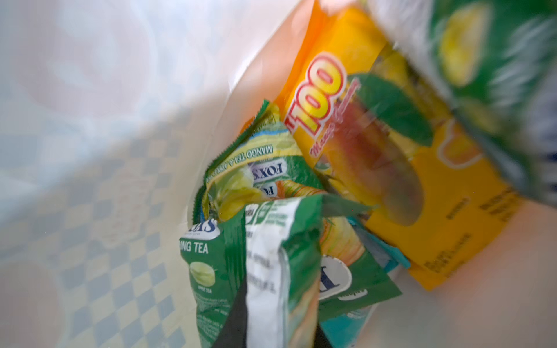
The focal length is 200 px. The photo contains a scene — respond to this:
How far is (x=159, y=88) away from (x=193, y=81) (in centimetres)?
2.2

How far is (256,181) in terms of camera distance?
0.468 ft

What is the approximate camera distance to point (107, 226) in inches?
4.62

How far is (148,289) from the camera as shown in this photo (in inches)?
5.62

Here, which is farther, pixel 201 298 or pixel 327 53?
pixel 327 53

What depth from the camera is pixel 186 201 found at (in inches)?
6.93

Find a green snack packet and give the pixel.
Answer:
(271, 256)

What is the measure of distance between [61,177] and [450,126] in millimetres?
196

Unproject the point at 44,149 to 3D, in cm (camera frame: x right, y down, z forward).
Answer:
(-8.9, -0.6, 7.6)

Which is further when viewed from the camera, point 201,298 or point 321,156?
point 321,156

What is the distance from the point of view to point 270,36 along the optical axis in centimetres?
14.4

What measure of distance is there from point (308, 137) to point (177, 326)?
170 millimetres

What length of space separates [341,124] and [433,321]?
0.472ft

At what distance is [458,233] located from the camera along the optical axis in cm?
12.2

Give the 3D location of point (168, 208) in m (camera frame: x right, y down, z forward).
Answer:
(-0.084, 0.031, 0.158)

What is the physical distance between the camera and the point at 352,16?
0.399 ft

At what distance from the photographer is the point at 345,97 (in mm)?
132
